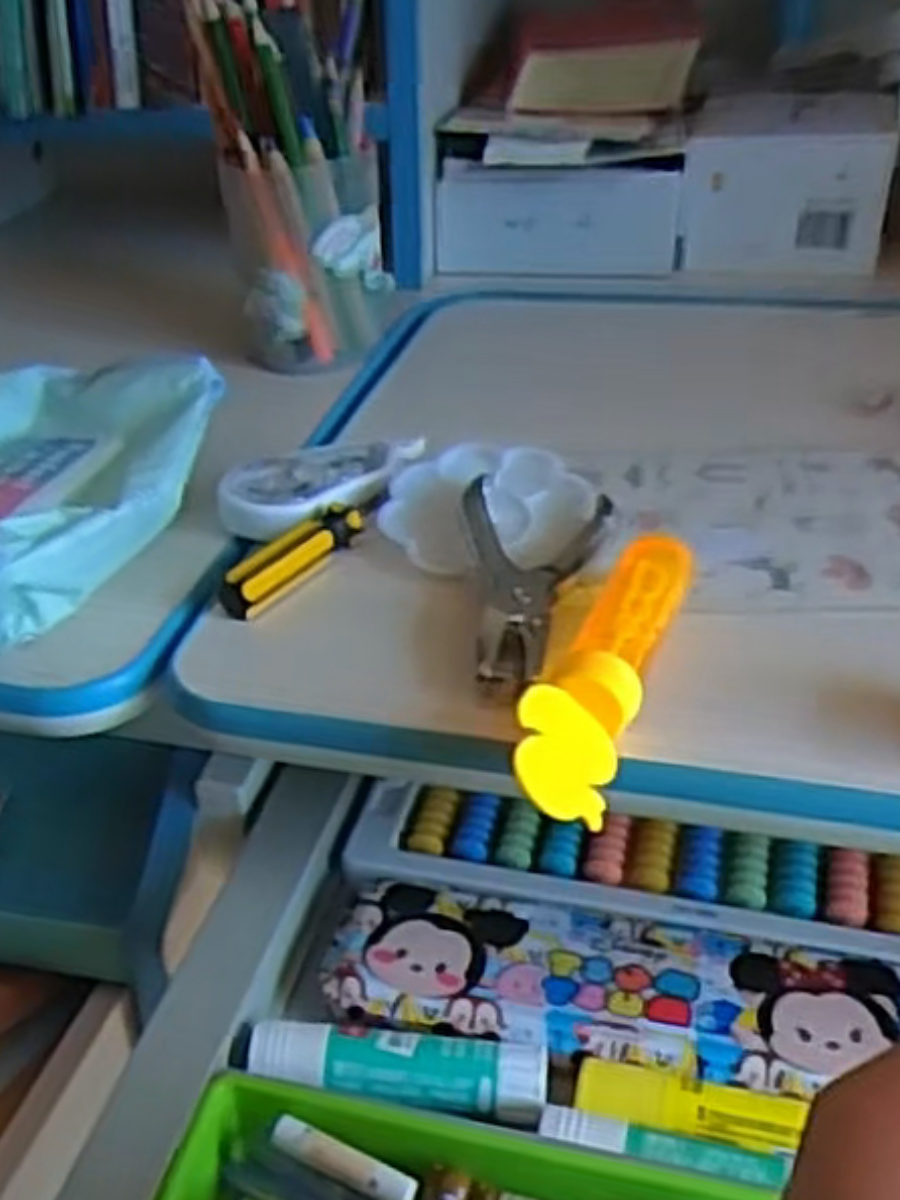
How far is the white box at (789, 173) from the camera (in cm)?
71.3
